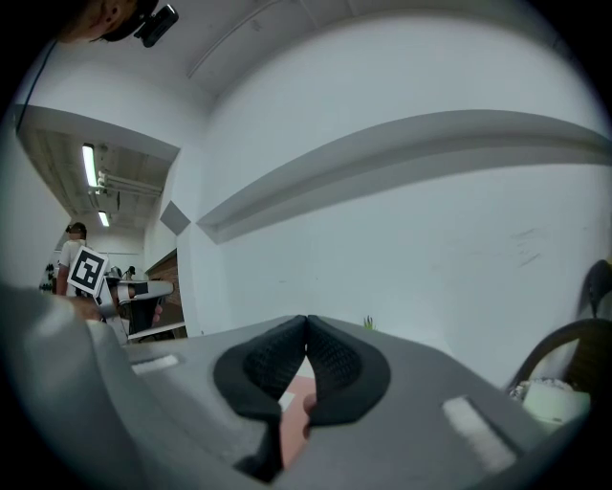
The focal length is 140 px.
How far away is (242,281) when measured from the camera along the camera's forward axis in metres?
0.82

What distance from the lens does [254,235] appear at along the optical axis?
2.610 feet

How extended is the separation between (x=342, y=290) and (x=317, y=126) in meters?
0.63

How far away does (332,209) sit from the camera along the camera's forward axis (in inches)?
23.21

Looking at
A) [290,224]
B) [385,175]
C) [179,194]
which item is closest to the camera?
[385,175]

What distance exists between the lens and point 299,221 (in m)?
0.66

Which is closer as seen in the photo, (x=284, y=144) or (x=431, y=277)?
(x=431, y=277)

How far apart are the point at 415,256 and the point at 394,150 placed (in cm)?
42.1

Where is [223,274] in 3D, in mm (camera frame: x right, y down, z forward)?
(-592, 215, 931)

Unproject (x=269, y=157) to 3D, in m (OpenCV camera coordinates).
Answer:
(-0.160, -0.367, 0.550)

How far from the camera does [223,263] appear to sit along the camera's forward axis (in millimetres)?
938

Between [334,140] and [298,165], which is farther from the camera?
[298,165]

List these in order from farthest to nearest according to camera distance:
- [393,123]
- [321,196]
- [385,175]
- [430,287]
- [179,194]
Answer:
[179,194] > [321,196] > [385,175] > [430,287] > [393,123]

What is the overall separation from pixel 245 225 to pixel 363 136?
76.4 centimetres

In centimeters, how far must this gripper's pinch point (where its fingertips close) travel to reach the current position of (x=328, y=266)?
48.3

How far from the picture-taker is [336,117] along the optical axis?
16.25 inches

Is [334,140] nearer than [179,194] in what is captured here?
Yes

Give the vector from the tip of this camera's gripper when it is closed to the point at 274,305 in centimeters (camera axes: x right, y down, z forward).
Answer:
(-15.5, 26.1, 58.5)

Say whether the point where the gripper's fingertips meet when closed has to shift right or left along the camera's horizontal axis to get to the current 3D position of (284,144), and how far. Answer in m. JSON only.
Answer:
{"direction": "left", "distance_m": 0.083}

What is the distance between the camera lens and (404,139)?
0.40 m

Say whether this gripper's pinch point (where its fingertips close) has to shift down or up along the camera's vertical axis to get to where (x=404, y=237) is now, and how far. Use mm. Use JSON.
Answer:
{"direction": "up", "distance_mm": 74}

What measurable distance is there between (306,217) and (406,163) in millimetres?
477

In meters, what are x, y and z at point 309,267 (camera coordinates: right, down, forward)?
(0.011, 0.102, 0.618)

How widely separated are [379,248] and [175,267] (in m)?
2.49

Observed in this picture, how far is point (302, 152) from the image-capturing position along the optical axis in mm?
470

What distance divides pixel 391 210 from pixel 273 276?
0.60 m

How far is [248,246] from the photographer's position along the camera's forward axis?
0.82m
